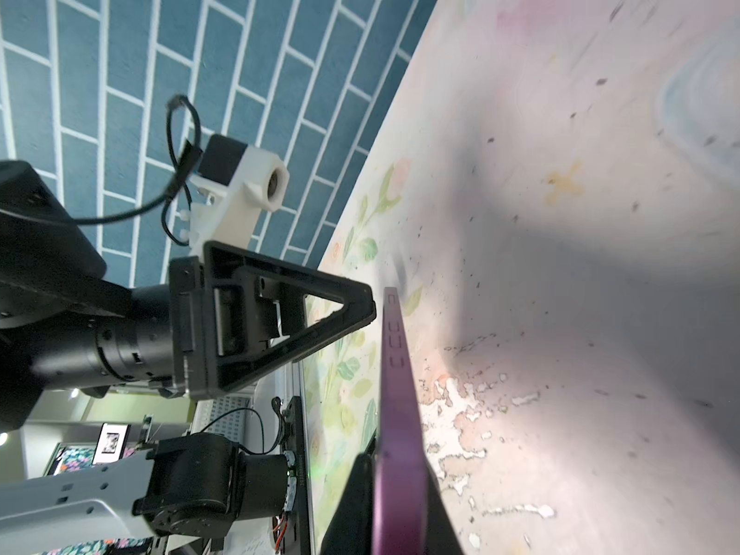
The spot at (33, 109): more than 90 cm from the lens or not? No.
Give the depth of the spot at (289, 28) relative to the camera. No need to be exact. About 38 cm.
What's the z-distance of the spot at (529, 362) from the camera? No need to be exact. I'd estimate 16 cm.
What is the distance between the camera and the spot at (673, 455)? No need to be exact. Its depth is about 10 cm.
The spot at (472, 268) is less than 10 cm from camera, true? No.
